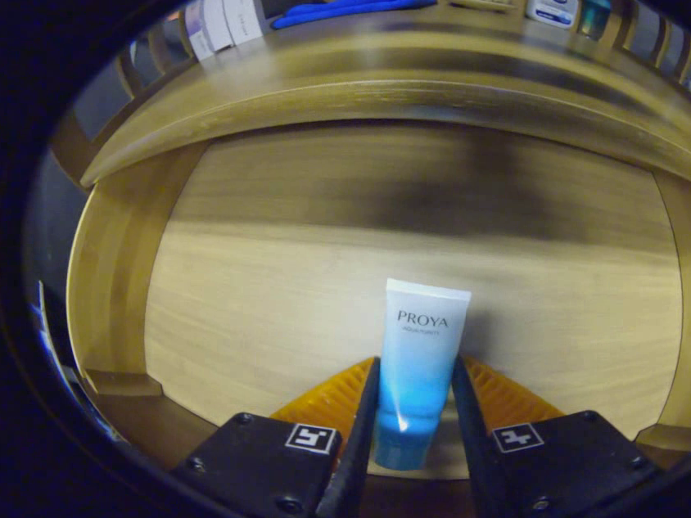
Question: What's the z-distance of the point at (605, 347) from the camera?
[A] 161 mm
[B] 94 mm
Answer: B

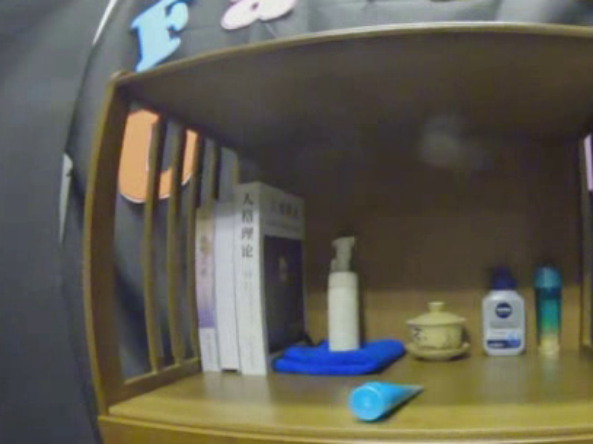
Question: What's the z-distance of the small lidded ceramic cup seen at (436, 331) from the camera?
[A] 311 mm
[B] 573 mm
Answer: B

